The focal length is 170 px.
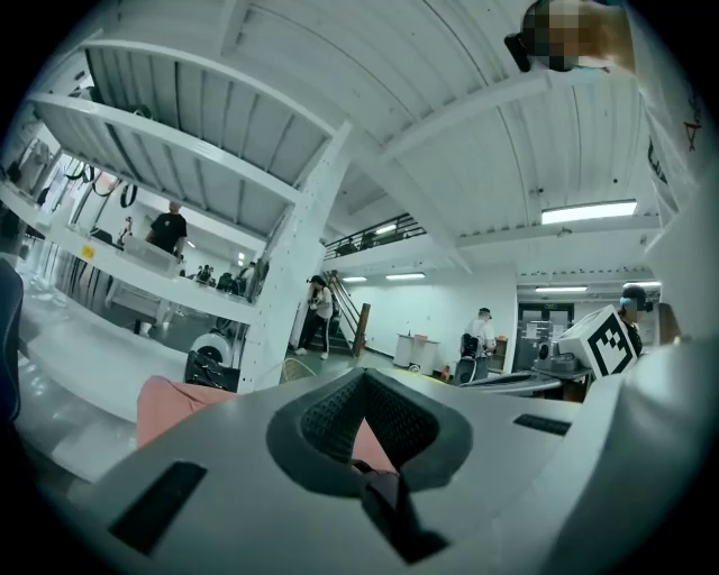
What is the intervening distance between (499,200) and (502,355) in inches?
107.42

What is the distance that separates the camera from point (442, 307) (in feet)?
12.683

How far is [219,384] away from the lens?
19.74 inches

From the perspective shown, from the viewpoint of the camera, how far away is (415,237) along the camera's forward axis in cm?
358.5

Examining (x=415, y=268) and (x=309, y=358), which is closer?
(x=309, y=358)

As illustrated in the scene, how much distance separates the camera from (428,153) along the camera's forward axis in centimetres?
149.8

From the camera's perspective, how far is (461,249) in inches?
109.72

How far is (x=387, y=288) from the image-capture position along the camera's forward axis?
526.8cm

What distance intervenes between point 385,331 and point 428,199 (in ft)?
12.048

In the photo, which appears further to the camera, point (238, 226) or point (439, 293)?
point (439, 293)

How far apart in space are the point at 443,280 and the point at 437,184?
269.8cm

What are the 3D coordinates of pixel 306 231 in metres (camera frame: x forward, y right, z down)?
(1.023, -0.355, -0.342)

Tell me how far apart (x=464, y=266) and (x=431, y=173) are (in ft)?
7.348

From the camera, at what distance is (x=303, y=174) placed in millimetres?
922

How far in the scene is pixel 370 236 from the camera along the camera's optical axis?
5378 mm

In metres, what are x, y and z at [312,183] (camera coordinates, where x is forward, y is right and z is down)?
(0.574, -0.186, -0.387)

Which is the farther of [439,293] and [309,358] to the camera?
[439,293]

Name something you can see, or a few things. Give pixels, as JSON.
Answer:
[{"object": "thin dark strap", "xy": [388, 511]}]
